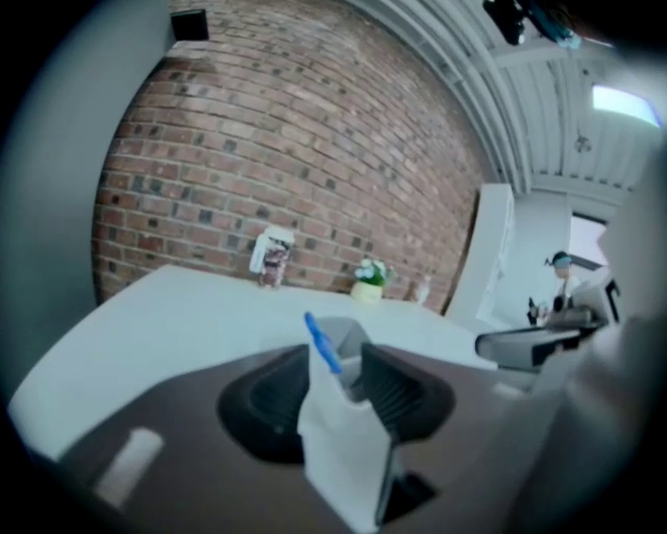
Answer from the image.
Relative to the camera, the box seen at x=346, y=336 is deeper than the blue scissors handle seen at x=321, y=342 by 11 centimeters.
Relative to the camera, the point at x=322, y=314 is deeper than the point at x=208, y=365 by 26 centimeters.
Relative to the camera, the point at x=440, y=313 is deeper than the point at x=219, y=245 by 82 centimeters.
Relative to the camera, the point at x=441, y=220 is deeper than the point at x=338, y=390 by 76 centimeters.
